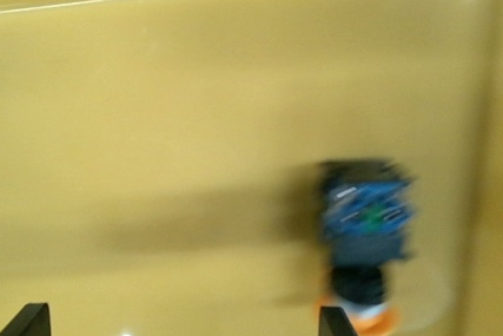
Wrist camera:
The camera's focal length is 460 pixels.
gripper-frame up/down to the yellow plastic tray at column 92, row 116: 7.0 centimetres up
fingertip plane to the yellow plastic tray at column 92, row 116: 4.8 centimetres
the yellow plastic tray at column 92, row 116 left-right relation to gripper: left
